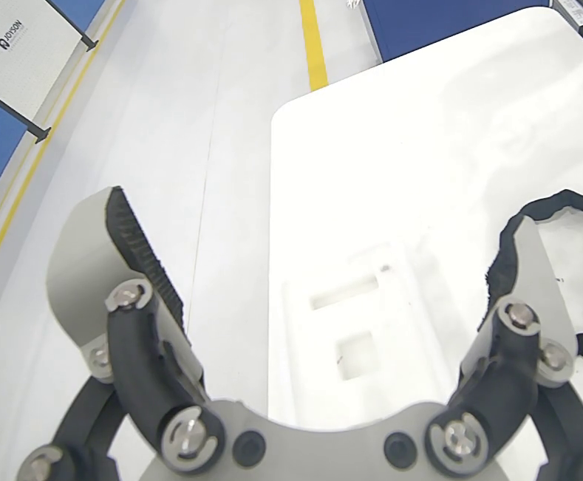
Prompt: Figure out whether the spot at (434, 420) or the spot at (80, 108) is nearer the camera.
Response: That's the spot at (434, 420).

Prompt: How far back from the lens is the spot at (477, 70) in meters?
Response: 0.6 metres or so.

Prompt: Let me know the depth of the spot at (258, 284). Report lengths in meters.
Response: Around 1.4 metres.

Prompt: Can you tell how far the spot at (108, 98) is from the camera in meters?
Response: I'd say 2.9 metres.

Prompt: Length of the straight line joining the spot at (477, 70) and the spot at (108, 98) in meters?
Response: My estimate is 3.0 metres.

